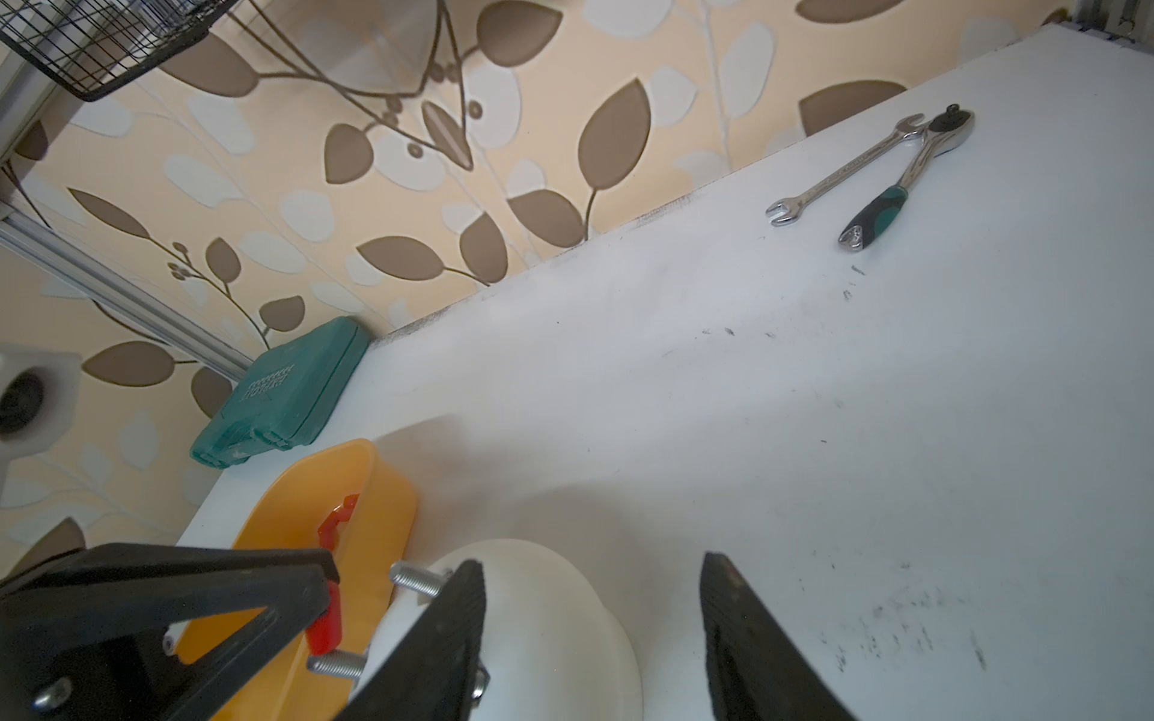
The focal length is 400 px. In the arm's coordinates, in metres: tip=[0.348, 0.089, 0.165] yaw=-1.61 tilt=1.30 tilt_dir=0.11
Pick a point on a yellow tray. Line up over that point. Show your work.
Yellow tray: pixel (282, 694)
Where the gripper would land: (747, 690)
Error right in the image ≈ -0.254 m
Error up in the image ≈ 0.004 m
Image right, in the arm's axes = (cos(yaw), sin(yaw)) = (cos(-1.61), sin(-1.61)) = (-0.039, -0.999)
Image up, in the arm's axes = (-sin(yaw), cos(yaw)) = (0.999, -0.039)
Move = error right · image right + error up · image up = -0.254 · (-0.039, -0.999) + 0.004 · (0.999, -0.039) = (0.014, 0.254) m
New position = tip + move = (0.348, 0.089) + (0.014, 0.254) = (0.362, 0.343) m
Length of the move = √(0.014² + 0.254²) = 0.254 m
Lined up before moving (within 0.02 m)? 0.254 ≥ 0.02, so no
